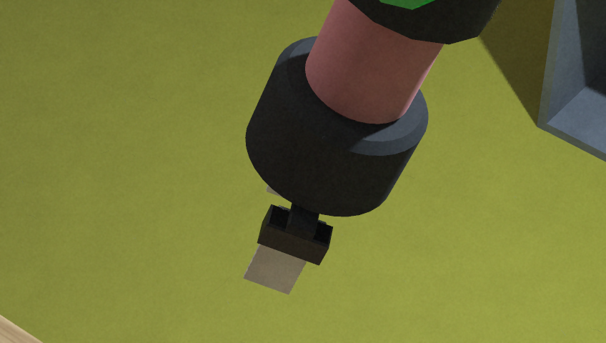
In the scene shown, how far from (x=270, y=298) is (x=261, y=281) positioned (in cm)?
98.2

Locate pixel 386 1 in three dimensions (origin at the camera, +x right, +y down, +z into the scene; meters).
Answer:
(0.031, -0.064, 0.541)

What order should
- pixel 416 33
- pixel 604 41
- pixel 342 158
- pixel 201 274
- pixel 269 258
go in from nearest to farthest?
pixel 416 33 → pixel 342 158 → pixel 269 258 → pixel 201 274 → pixel 604 41

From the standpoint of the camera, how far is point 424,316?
1.633 metres

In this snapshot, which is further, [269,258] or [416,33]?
[269,258]

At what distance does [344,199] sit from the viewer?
2.062 ft

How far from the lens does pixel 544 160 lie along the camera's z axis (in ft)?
5.950

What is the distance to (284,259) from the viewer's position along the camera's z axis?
0.664 m

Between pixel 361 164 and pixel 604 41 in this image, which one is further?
pixel 604 41

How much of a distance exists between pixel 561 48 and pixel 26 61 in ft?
2.374

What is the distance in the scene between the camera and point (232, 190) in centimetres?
178.0

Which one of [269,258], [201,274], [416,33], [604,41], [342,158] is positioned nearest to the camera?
[416,33]

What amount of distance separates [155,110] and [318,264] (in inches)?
49.72

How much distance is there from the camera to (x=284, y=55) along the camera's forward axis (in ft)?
2.068

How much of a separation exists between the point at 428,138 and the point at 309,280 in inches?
11.21

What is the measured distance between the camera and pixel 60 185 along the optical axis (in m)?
1.789

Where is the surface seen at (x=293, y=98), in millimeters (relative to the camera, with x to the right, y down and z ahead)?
(-4, -31, 611)

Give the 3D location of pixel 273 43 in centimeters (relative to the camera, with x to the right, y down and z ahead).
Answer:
(-4.1, -17.6, 198.3)

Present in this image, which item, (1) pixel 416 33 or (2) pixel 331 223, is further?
(2) pixel 331 223

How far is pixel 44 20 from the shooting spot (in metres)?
2.025

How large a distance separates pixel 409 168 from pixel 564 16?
270 mm

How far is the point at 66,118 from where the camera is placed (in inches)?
73.90
